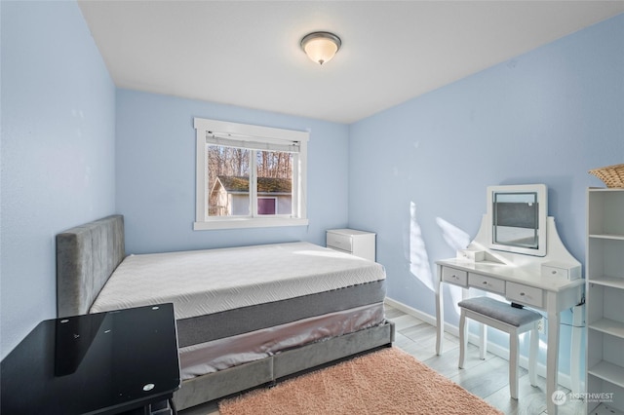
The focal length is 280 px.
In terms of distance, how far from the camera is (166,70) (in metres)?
2.57

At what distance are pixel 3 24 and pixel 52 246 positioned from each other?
0.92 metres

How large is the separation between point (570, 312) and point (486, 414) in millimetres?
963

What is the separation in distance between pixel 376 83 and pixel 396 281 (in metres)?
2.30

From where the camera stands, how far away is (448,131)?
2.83 meters

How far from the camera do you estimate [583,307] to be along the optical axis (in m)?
1.91

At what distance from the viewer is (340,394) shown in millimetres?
1902

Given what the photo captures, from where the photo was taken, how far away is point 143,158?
307cm

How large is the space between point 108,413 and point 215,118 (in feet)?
10.7

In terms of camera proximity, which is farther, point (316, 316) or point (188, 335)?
point (316, 316)

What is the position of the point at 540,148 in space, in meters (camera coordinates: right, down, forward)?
(1.74, -0.45, 2.15)

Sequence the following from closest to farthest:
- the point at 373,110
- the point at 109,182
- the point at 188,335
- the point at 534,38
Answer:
1. the point at 188,335
2. the point at 534,38
3. the point at 109,182
4. the point at 373,110

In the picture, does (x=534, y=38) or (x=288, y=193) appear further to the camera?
(x=288, y=193)

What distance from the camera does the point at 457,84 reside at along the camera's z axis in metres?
2.74

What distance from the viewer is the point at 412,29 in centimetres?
195

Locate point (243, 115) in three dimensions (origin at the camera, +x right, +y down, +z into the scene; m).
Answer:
(-0.87, -1.16, 3.55)

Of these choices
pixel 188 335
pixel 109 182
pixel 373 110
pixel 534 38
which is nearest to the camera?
pixel 188 335

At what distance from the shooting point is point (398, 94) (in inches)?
122

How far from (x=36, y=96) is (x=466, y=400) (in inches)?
112

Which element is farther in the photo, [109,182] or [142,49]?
[109,182]

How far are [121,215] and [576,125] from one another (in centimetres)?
396

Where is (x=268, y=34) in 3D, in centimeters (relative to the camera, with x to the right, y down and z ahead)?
(-31, -123, 201)

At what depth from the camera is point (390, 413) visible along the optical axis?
174 centimetres
